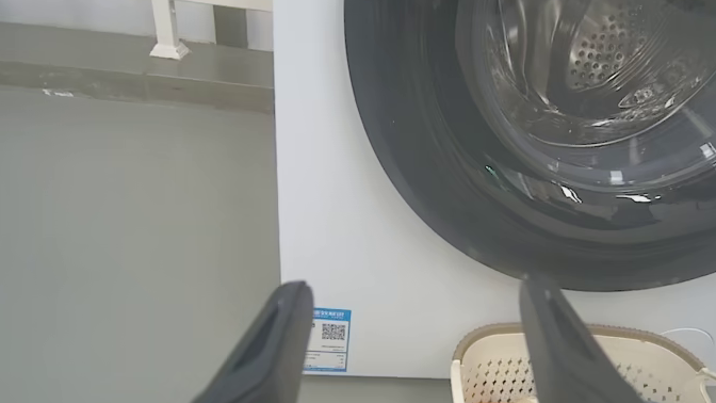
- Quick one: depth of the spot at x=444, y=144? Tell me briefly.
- Estimated at 41.6 centimeters.
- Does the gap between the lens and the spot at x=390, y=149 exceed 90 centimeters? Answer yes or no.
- No.
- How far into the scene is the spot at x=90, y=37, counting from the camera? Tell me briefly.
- Looks like 126.0 centimeters.
